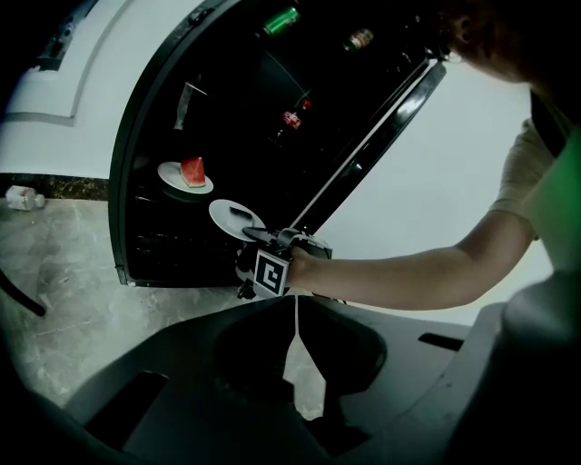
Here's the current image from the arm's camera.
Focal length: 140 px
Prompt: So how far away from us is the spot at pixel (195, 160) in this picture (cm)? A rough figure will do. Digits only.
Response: 26

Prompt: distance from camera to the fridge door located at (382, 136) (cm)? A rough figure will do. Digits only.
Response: 24

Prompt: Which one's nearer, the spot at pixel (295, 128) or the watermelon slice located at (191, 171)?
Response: watermelon slice located at (191, 171)

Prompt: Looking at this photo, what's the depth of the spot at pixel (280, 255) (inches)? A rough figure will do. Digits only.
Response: 7

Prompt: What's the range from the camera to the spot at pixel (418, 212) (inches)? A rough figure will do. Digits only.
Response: 10

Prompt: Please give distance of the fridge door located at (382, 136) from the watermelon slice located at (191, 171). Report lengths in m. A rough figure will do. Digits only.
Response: 0.45

